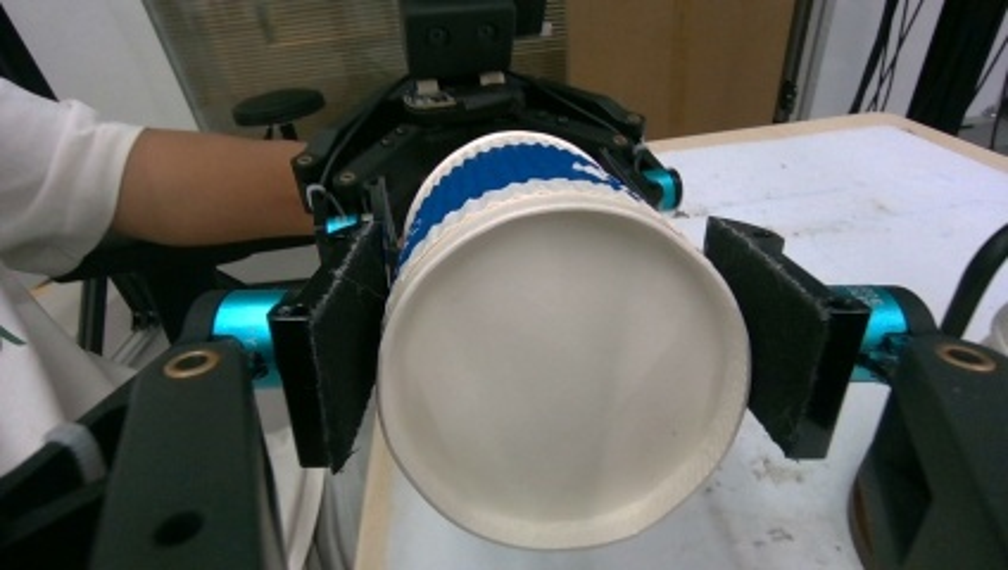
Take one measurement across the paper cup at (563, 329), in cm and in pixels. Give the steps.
Real span ≈ 5.7 cm
Edges: (411, 482), (669, 225)
Span in the image = √((669 − 411)² + (482 − 225)²) = 364 px
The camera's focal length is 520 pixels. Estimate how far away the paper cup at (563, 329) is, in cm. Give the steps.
Depth = focal length × real span ÷ span in the image = 520 × 5.7 ÷ 364 = 8.1 cm
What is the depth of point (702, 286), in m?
0.07
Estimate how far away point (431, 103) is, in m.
0.20
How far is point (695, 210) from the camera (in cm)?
43.5
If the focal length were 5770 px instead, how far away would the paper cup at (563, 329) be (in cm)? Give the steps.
Depth = focal length × real span ÷ span in the image = 5770 × 5.7 ÷ 364 = 90.4 cm
